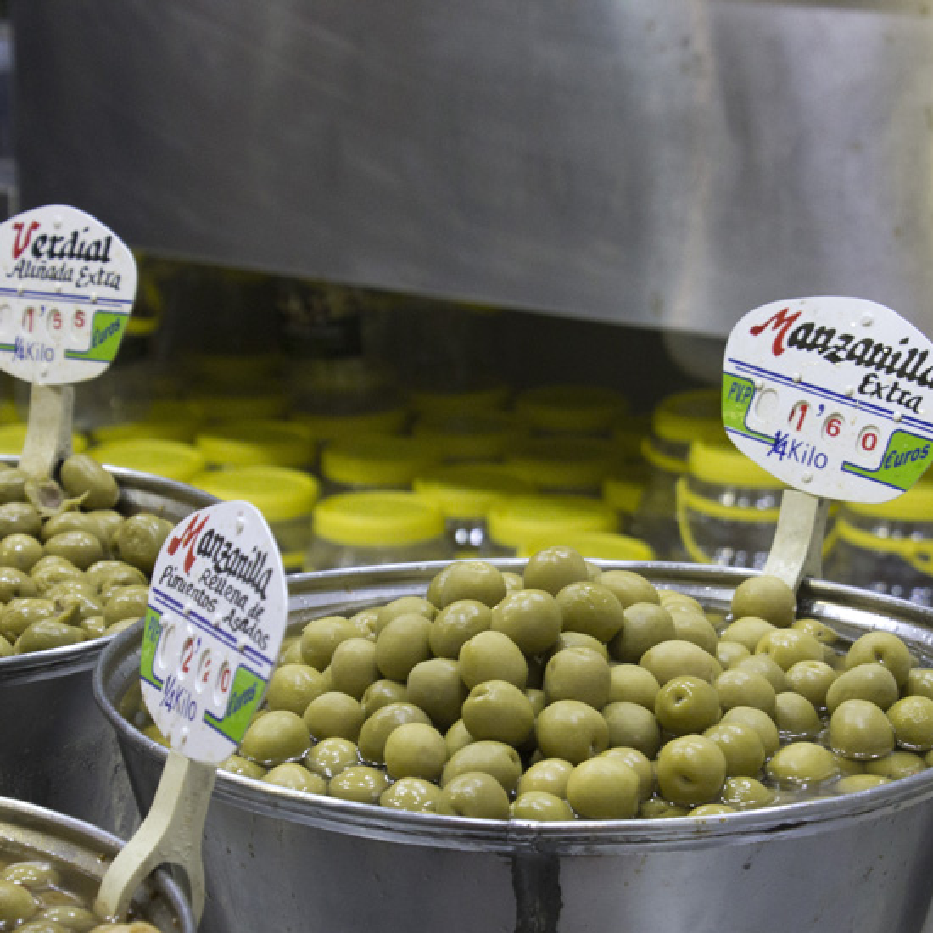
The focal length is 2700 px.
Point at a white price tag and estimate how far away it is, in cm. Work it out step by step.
Pixel: (211, 628)
Edge pixels: (194, 757), (231, 502)
Span in pixels = √((231 - 194)² + (757 - 502)²) = 258 px
Physical span ≈ 10.7 cm
Distance = focal length × physical span / span in pixels = 2700 × 10.7 / 258 = 112.0 cm
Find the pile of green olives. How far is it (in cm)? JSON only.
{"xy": [597, 698], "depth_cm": 122.5}
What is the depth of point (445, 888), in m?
1.088
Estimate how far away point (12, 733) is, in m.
1.264
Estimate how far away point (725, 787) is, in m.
1.196
